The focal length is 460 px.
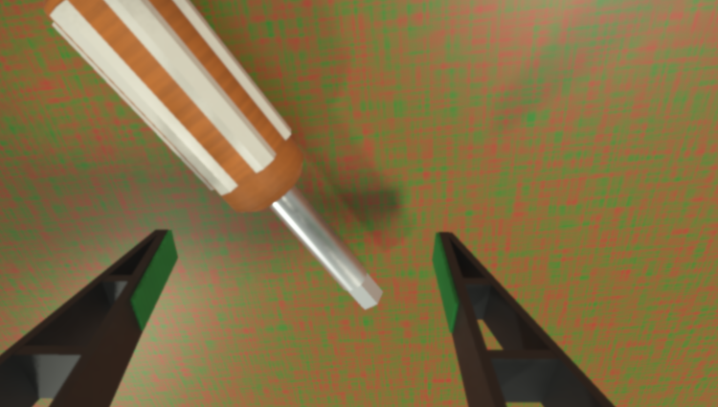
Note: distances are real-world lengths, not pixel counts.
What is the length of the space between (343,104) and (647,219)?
102mm

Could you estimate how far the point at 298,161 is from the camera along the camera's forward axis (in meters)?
0.11

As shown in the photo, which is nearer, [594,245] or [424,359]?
[594,245]

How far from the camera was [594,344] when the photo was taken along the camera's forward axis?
6.96 inches

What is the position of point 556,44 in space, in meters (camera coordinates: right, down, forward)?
(0.049, -0.039, 0.116)

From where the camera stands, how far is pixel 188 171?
13.3cm

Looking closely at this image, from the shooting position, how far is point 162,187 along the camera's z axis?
0.14m

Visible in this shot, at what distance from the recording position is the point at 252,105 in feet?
0.35

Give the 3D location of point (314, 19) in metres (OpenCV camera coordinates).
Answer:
(-0.011, -0.045, 0.111)

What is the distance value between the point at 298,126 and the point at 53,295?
111 mm

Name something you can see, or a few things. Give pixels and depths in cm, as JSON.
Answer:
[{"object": "screwdriver", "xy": [197, 101], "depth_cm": 9.7}]

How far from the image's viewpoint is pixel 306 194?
138 mm

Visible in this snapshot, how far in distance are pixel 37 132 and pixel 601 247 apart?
0.17 metres

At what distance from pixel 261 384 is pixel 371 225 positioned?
9.2 cm

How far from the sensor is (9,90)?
0.388 feet

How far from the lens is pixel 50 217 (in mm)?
141

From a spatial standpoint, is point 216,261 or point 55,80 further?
point 216,261
